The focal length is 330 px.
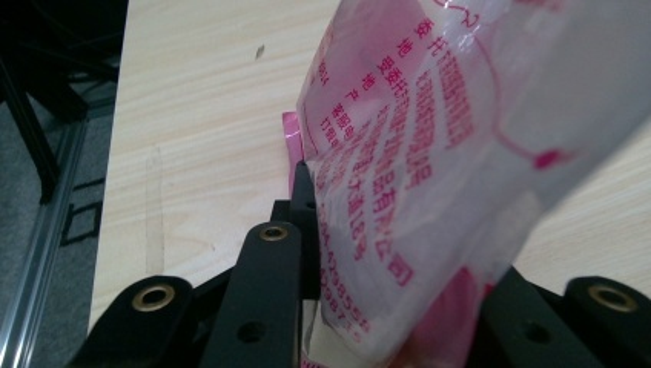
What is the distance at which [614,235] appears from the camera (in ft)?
0.485

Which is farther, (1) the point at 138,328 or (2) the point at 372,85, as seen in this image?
(2) the point at 372,85

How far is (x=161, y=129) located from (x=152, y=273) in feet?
0.329

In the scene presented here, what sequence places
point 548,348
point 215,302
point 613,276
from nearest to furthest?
point 548,348 → point 215,302 → point 613,276

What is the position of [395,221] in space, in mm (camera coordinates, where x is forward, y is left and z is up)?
(62, -13, -7)

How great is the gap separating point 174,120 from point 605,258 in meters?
0.249

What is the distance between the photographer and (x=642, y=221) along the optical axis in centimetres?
14.9

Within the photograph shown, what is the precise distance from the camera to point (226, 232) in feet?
0.567

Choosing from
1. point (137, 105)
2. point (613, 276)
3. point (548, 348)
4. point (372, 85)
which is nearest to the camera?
point (548, 348)

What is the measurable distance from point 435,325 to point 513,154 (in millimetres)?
37

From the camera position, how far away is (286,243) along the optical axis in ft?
0.243

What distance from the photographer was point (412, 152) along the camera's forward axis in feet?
0.204

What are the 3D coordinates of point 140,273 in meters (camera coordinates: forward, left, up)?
(0.167, 0.093, -0.045)

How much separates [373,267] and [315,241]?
24 mm

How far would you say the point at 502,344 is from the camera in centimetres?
5.0

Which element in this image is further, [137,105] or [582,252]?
[137,105]

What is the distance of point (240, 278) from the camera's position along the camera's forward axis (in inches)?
2.49

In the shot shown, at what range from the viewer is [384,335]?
6.9cm

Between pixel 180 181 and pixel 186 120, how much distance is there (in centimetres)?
5.0

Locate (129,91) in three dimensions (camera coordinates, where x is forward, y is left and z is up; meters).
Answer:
(0.247, 0.146, 0.070)

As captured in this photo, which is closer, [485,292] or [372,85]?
[485,292]

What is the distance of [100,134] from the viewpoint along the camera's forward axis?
4.134ft
